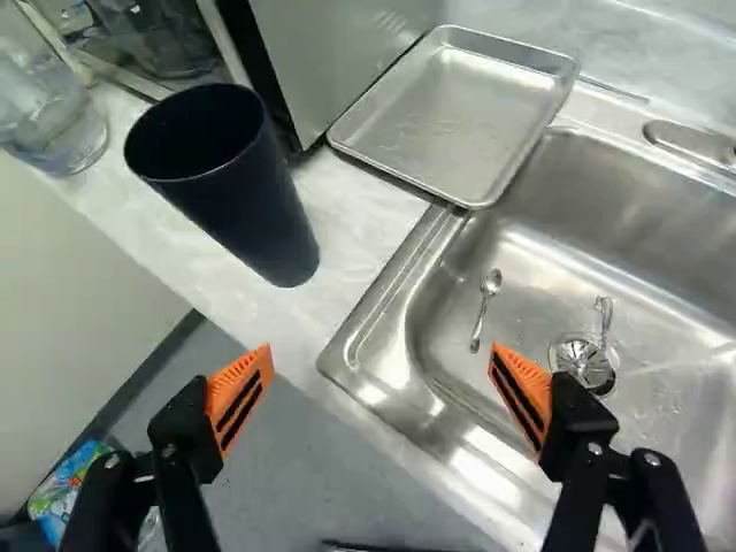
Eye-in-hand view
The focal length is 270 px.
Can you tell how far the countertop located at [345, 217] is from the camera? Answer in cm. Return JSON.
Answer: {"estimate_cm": 33.9}
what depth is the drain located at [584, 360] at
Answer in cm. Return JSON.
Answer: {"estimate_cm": 46.2}
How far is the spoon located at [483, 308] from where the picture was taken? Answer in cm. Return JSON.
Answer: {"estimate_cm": 49.8}
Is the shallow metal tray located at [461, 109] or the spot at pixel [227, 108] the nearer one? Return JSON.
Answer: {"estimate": "spot at pixel [227, 108]"}
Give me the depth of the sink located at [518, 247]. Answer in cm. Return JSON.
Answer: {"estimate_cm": 52.4}
